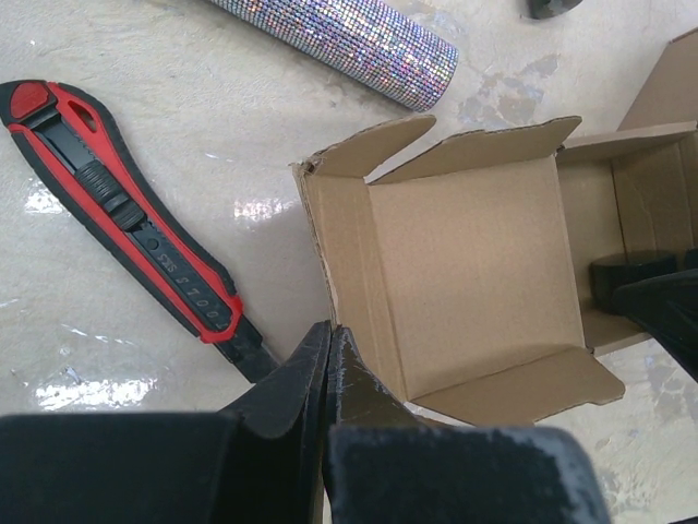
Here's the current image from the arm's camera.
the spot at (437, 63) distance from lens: 0.219 meters
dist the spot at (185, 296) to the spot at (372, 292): 0.090 meters
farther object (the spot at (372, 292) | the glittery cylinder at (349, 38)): The glittery cylinder at (349, 38)
